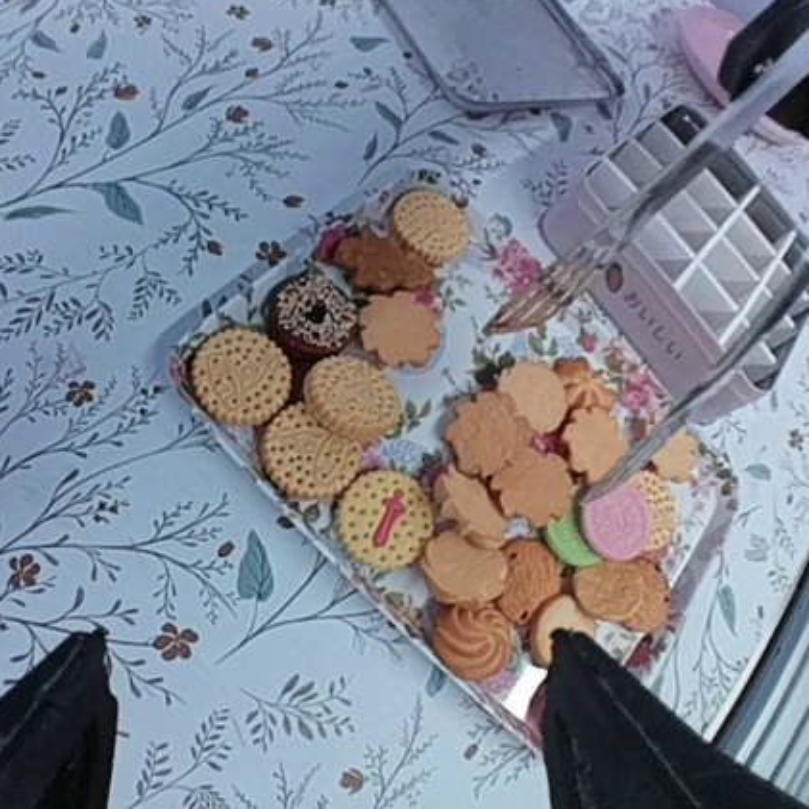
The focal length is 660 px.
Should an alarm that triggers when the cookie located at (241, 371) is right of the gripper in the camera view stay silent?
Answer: yes
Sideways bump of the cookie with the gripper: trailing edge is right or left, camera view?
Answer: right
